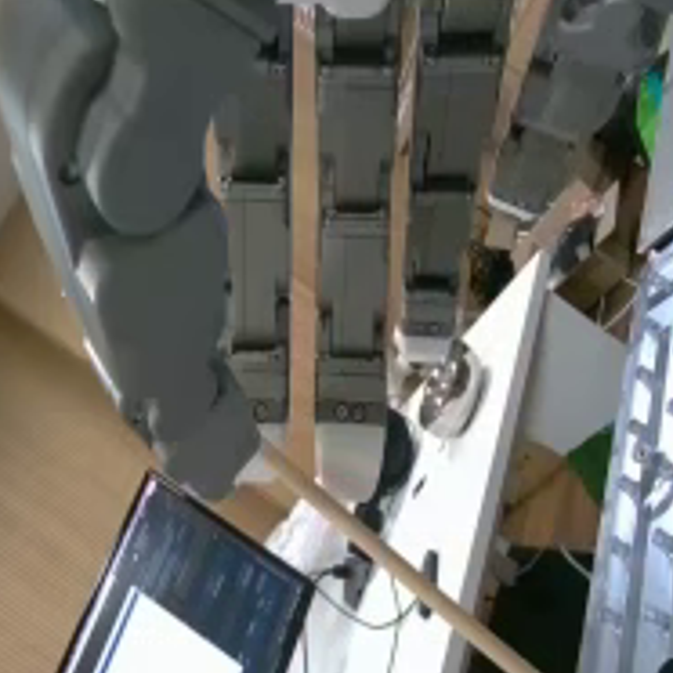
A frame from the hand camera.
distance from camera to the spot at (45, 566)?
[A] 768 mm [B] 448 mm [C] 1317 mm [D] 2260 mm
D
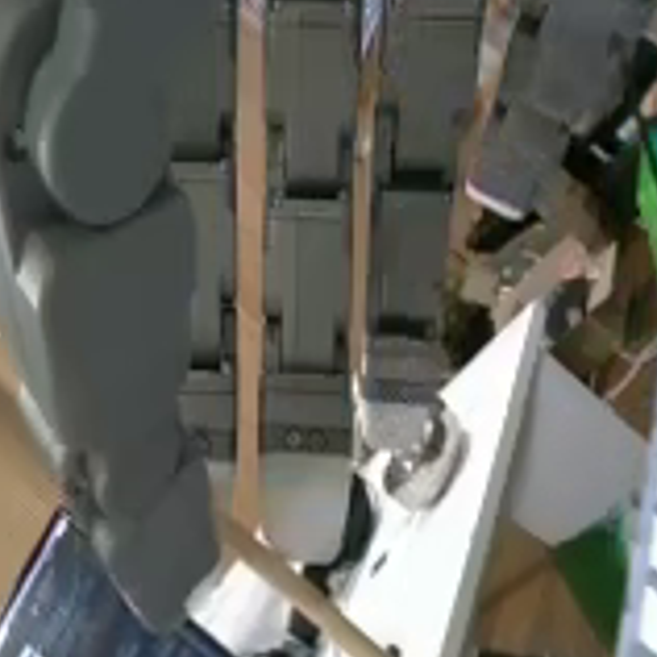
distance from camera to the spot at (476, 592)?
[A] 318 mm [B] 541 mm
B
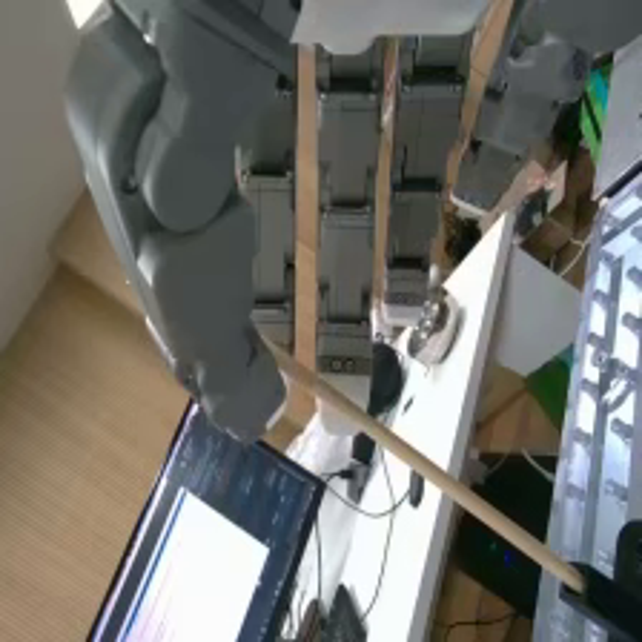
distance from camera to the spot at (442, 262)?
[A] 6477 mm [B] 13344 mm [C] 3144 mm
C
